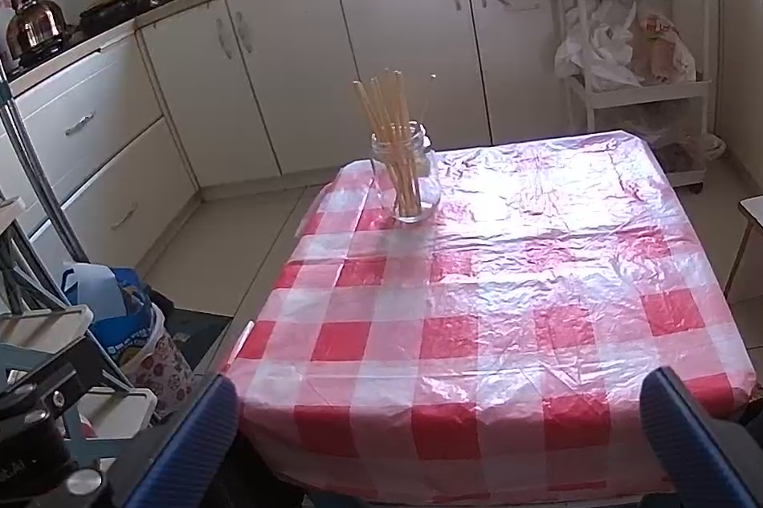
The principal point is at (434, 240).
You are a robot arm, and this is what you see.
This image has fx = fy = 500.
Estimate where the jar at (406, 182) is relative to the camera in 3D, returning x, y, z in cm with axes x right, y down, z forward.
-4.2, -7.3, 62.5
